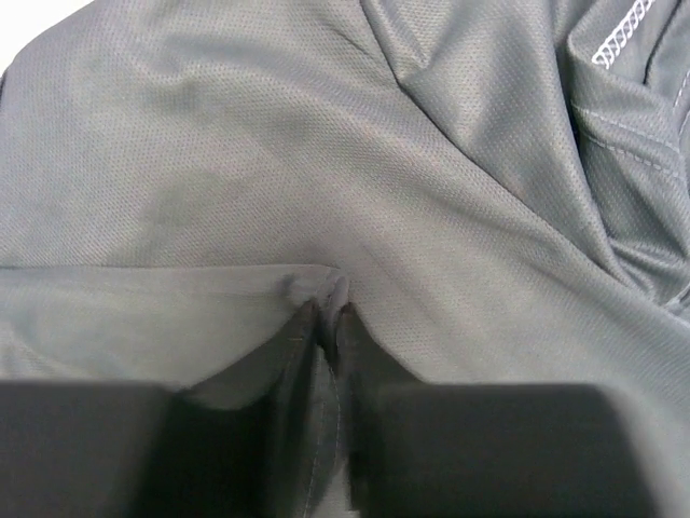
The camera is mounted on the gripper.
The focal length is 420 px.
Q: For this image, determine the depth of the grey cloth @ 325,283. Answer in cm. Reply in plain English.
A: The distance between the lens and the grey cloth @ 325,283 is 14.7 centimetres.
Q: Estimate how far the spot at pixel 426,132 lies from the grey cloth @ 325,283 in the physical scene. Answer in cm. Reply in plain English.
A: The segment joining the grey cloth @ 325,283 and the spot at pixel 426,132 has a length of 6.2 centimetres.
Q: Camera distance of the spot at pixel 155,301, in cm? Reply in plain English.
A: The distance between the lens and the spot at pixel 155,301 is 15.2 centimetres.
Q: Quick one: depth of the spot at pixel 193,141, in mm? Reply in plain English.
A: Relative to the camera, the spot at pixel 193,141 sits at a depth of 148 millimetres.
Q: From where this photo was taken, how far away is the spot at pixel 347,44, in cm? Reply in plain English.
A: From the lens, the spot at pixel 347,44 is about 14.2 centimetres away.
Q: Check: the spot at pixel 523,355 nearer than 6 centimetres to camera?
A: no
